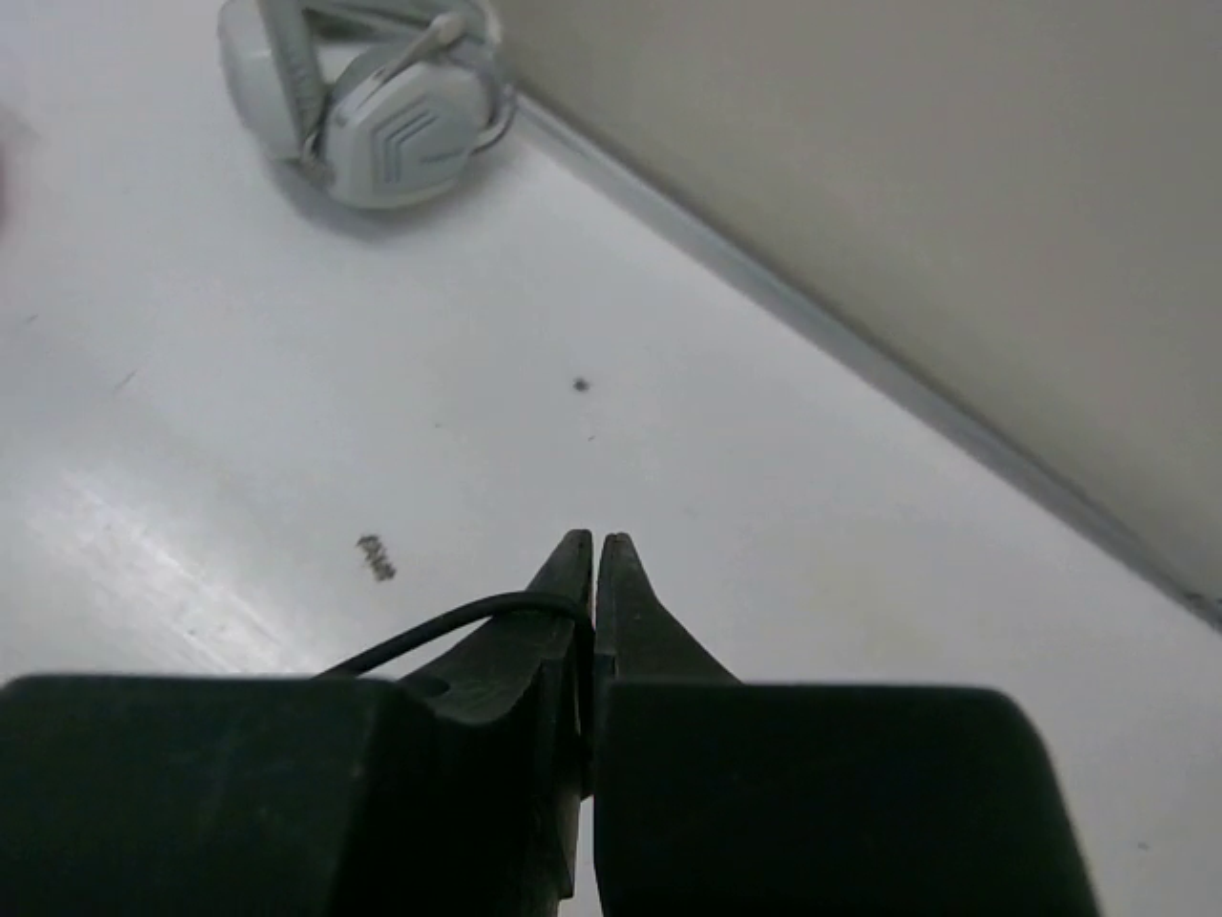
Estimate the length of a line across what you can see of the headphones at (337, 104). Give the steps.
Real size ≈ 17.1 cm
Edge pixels: (235, 104), (514, 104)
Size in pixels = 514 - 235 = 279 px
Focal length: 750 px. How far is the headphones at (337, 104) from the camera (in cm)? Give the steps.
Distance from the camera = focal length * real size / size in pixels = 750 * 17.1 / 279 = 46.0 cm
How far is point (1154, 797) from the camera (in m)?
0.476
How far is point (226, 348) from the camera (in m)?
0.439
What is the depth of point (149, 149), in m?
0.477
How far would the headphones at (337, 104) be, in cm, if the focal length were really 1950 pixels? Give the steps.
Distance from the camera = focal length * real size / size in pixels = 1950 * 17.1 / 279 = 119.5 cm
